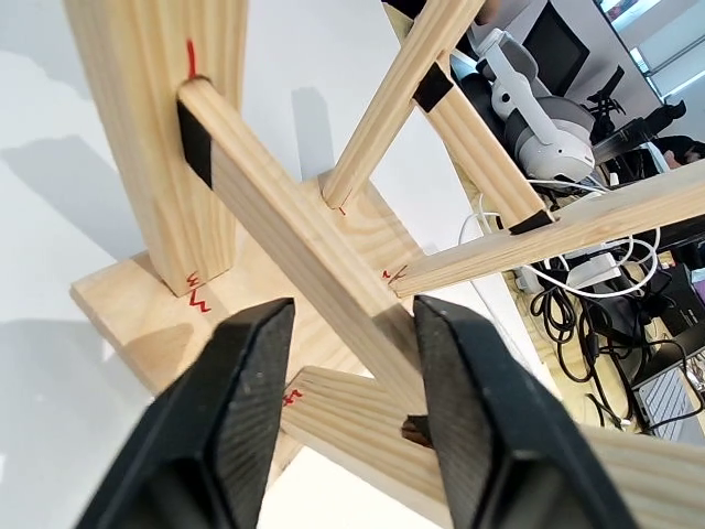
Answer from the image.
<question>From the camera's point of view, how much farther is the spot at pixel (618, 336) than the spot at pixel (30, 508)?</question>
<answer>46.2 cm</answer>
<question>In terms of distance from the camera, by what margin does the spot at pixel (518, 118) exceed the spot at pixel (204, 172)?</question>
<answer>43.8 cm</answer>
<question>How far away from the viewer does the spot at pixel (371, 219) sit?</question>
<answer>29.8 cm</answer>
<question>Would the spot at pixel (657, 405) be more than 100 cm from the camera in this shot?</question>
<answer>no</answer>
